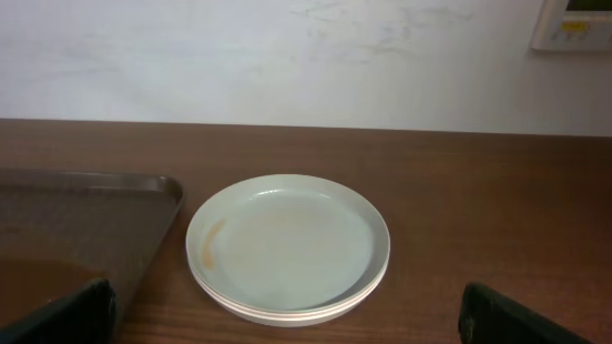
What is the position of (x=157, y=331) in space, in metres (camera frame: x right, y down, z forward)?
(-0.114, 0.123, 0.272)

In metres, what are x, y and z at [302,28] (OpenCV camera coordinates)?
(-0.006, -0.218, 0.543)

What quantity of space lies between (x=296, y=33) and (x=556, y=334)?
0.540 m

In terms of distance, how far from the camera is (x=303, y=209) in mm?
395

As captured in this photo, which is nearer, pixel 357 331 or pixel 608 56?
pixel 357 331

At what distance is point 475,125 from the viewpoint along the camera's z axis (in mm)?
621

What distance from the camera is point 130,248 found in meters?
0.346

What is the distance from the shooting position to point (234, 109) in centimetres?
61.1

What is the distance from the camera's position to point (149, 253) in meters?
0.340

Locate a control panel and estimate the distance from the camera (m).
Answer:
[597,8], 0.516 m

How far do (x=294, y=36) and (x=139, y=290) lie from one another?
1.362 ft

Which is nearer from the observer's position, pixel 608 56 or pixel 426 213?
pixel 426 213

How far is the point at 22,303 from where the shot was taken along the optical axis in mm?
284

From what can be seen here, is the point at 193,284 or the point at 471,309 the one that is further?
the point at 193,284

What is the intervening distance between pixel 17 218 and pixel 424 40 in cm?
58.4

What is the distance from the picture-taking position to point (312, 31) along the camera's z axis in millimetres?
546

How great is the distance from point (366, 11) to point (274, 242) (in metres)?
0.373

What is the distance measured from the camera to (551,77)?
1.900 feet
